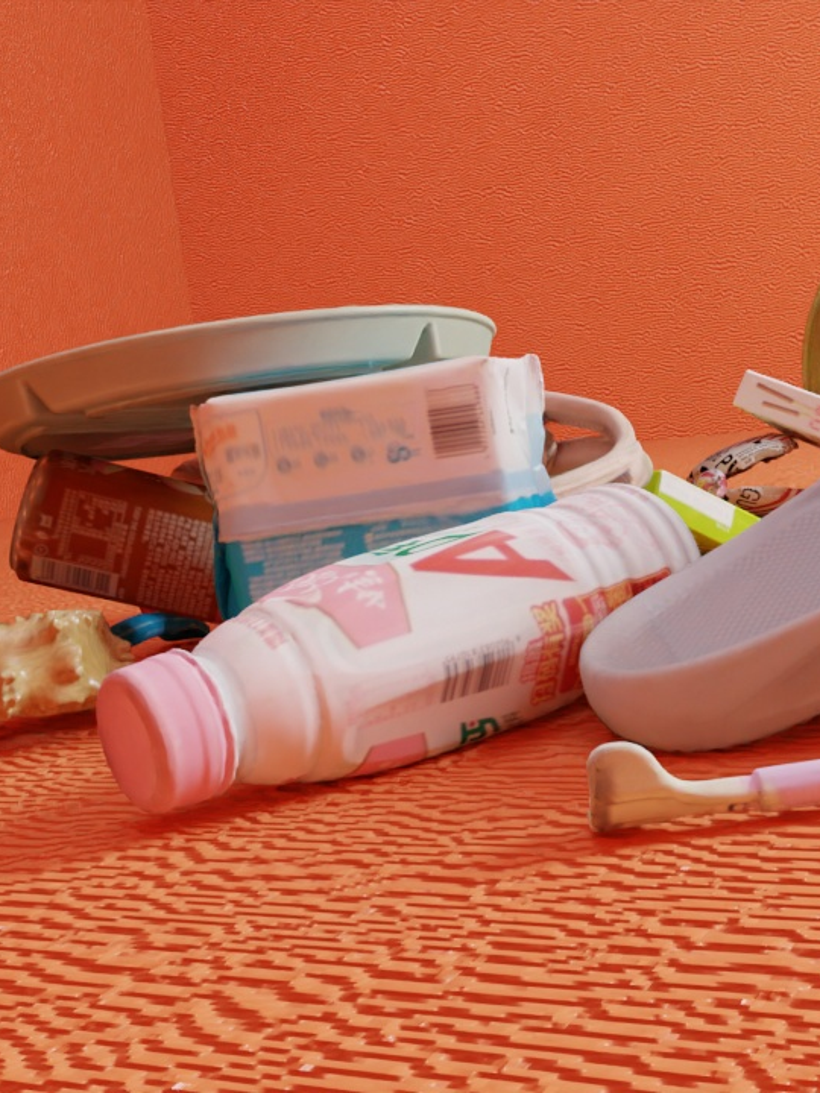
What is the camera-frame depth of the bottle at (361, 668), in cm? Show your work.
Edge pixels: (102, 752), (699, 555)
True span across the view ≈ 19.3 cm
Apparent span = √((699 − 102)² + (752 − 555)²) = 629 px
Focal length ≈ 1390 px
Depth = focal length × true span / apparent span = 1390 × 19.3 / 629 = 42.7 cm
